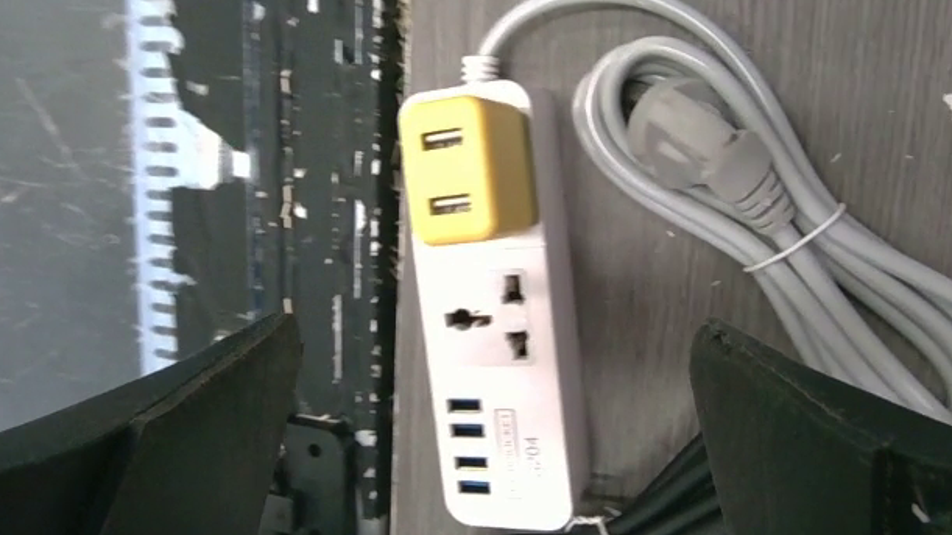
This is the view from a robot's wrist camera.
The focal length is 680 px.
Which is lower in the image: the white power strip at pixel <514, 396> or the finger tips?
The white power strip at pixel <514, 396>.
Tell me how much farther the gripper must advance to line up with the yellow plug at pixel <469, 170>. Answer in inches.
Approximately 2.0 inches.
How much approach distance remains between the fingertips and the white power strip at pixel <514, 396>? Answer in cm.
Approximately 2.9 centimetres.
